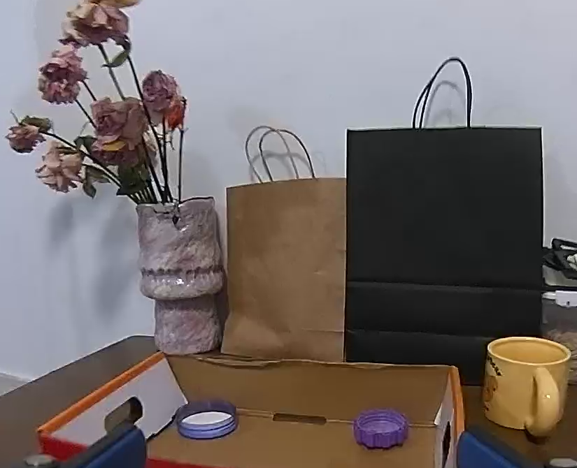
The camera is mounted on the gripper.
I'd like to know which is nearer the camera: the point at <434, 328> or the point at <299, 35>.
=> point at <434, 328>
How far from the camera would you say the point at <262, 426> is in inches? Digits only.
=> 20.5
I want to know how far the point at <299, 35> is from the point at <434, 328>. In inches, please. Digits only.
=> 19.1
Depth of the point at <510, 300> from the viewer in inches? Digits only.
=> 23.0
How far is it from the point at <38, 17> over to the point at <510, 300> in inches? Digits only.
=> 42.2
What is the depth value of the point at <38, 17> in inches? Digits only.
=> 38.9
Has the point at <383, 306> got more than 38 inches of space between it and the camera? Write 1 for yes and 0 for no.
=> 0
What is the distance between the camera and the point at <361, 351> in inches? Digits only.
=> 26.1
